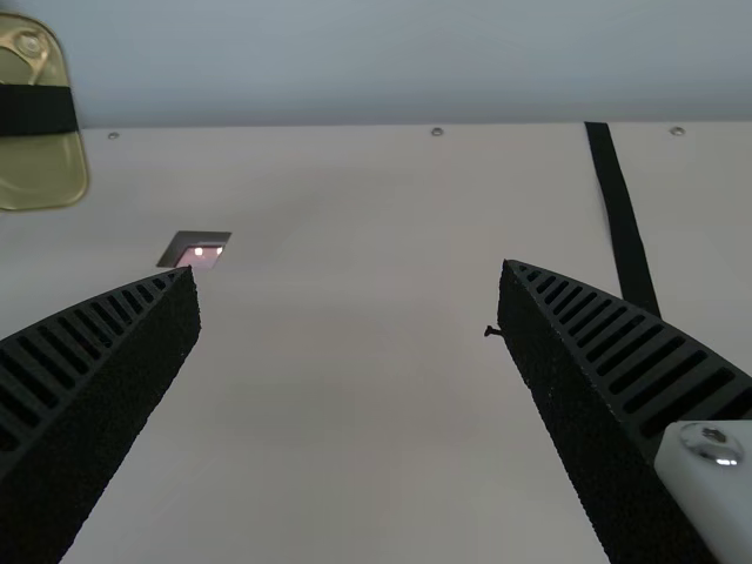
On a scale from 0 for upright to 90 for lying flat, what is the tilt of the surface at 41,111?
24 degrees.
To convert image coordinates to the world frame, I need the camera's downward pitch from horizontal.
49 degrees.
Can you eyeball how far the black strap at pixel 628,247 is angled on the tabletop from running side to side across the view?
81 degrees.
